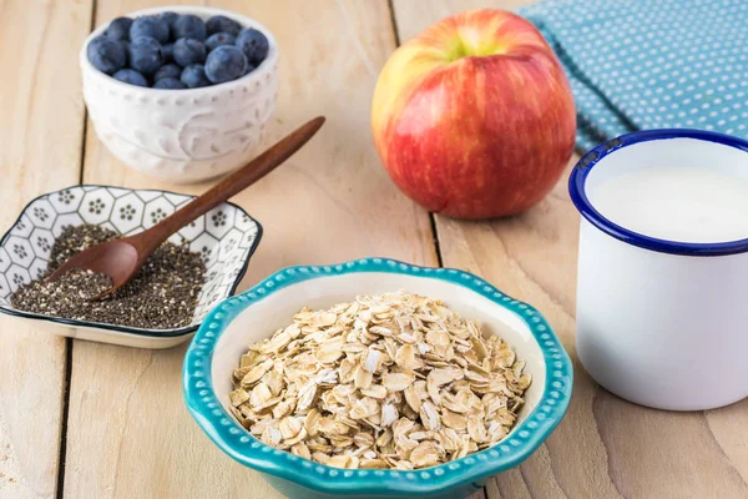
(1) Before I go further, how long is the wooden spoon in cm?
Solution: About 12.8 cm
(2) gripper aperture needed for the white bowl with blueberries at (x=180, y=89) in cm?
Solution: About 8.3 cm
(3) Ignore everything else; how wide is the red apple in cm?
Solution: About 8.3 cm
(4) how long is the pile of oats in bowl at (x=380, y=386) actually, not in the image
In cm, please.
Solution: About 10.1 cm
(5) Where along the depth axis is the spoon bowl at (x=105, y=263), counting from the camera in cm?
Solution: About 61.7 cm
